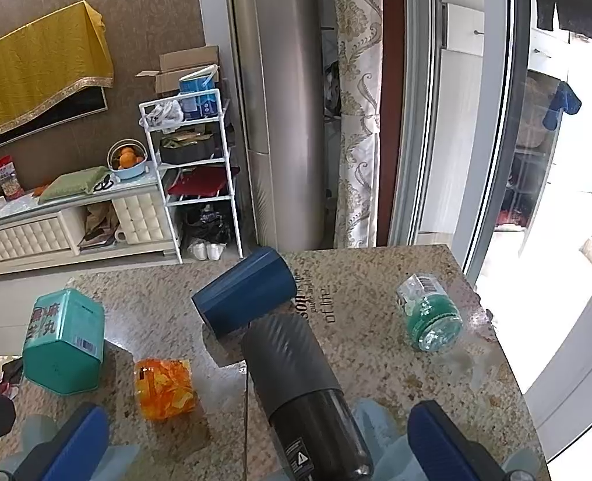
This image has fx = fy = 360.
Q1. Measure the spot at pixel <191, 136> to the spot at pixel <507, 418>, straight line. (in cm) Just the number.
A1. 141.3

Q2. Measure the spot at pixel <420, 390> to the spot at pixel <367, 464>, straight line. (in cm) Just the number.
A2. 13.5

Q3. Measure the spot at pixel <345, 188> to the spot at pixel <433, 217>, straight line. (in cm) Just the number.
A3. 48.3

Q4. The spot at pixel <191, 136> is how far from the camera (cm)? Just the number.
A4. 139.6

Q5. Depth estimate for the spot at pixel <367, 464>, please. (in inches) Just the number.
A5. 9.6

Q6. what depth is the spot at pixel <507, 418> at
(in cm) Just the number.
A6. 31.4

